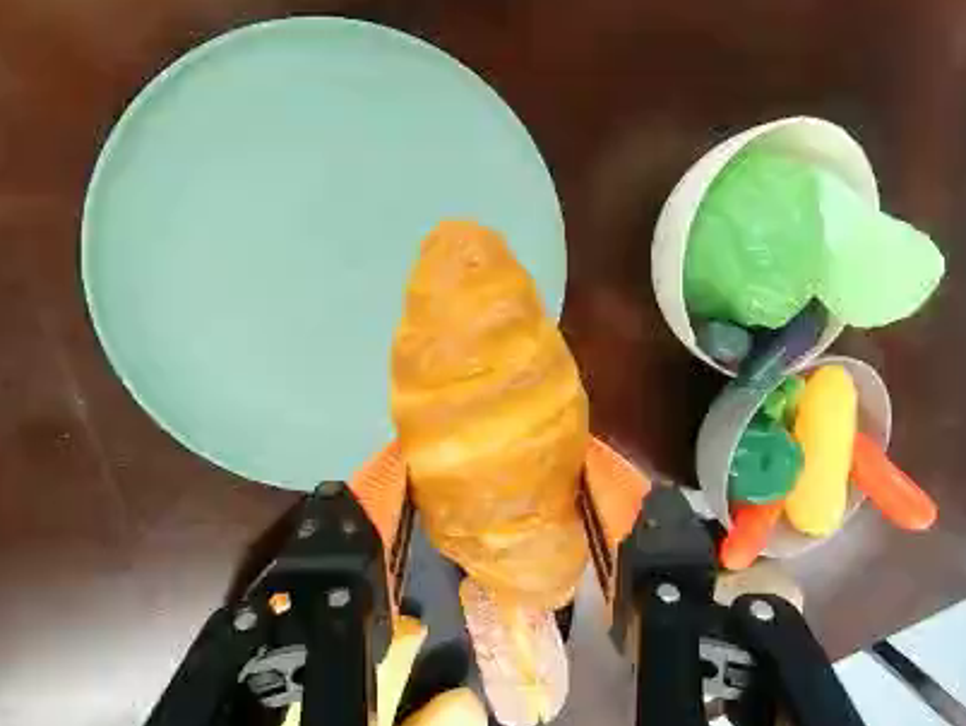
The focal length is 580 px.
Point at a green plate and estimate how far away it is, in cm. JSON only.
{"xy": [272, 181], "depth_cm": 29.8}
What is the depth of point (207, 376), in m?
0.311
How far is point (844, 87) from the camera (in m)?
0.419
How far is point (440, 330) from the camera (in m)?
0.168
